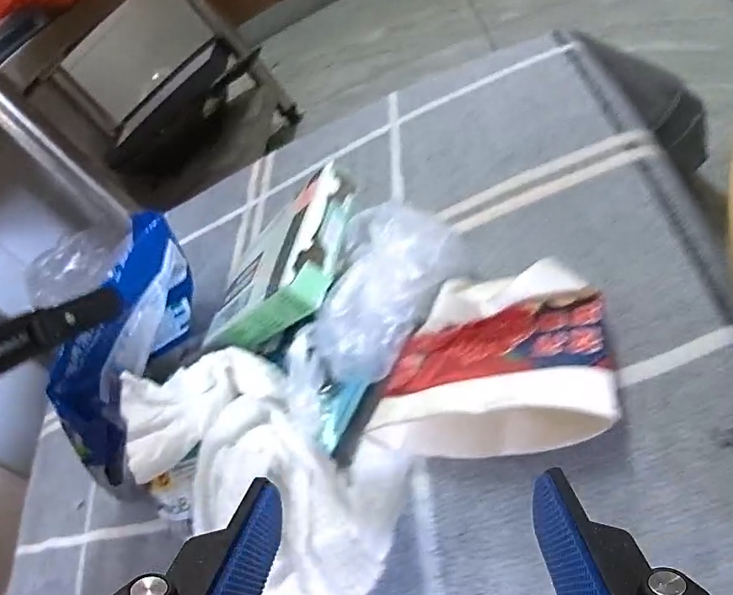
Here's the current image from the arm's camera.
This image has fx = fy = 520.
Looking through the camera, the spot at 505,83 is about 324 mm away.
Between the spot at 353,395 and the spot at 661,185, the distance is 171 mm.
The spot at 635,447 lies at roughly 156 mm from the camera.
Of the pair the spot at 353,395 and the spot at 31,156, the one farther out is the spot at 31,156.
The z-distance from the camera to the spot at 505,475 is 177 mm.
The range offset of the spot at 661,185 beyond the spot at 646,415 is 51 mm.
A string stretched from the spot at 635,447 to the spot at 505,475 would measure 49 mm.
